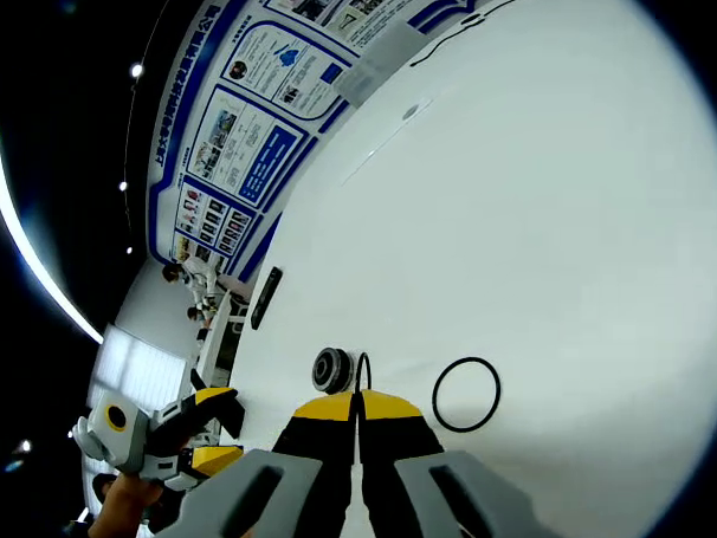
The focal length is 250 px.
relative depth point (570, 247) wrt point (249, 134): -6 ft
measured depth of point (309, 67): 5 ft
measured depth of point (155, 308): 10 ft
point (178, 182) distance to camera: 8 ft
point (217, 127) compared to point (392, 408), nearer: Point (392, 408)
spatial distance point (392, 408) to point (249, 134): 8 ft
